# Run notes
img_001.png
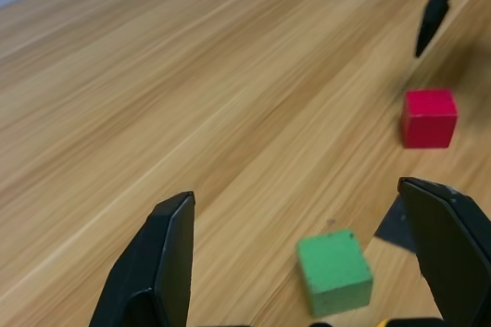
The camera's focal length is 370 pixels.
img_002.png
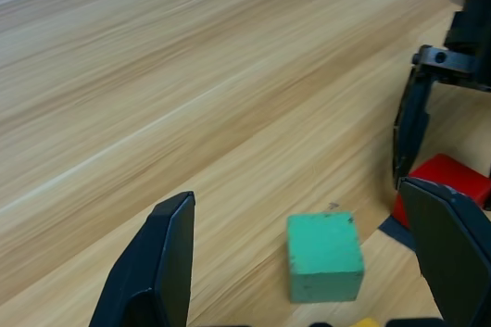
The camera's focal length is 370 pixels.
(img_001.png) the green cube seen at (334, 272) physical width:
42 millimeters
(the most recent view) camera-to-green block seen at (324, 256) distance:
205 millimeters
